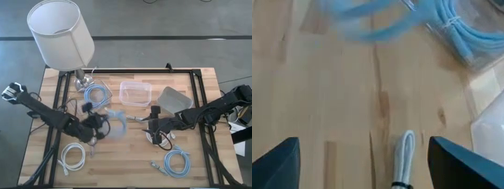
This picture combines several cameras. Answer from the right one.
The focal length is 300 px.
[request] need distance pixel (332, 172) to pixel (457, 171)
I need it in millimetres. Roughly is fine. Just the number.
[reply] 181
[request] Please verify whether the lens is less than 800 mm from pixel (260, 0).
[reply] Yes.
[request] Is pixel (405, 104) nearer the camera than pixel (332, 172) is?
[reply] No.
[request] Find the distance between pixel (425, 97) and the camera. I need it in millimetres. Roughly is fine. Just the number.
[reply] 342
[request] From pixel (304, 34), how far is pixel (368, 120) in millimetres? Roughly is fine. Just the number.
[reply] 121
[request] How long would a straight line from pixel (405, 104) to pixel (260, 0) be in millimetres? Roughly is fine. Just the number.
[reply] 201
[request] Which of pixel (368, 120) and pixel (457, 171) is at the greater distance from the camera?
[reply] pixel (368, 120)
